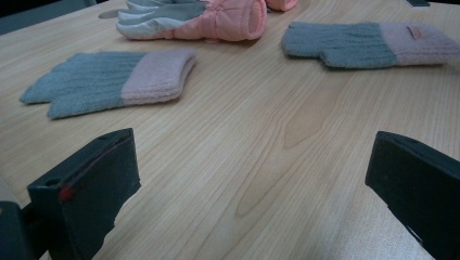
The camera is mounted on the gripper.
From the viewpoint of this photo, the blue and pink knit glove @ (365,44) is 242 mm away.
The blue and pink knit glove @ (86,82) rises 19 mm from the work surface.
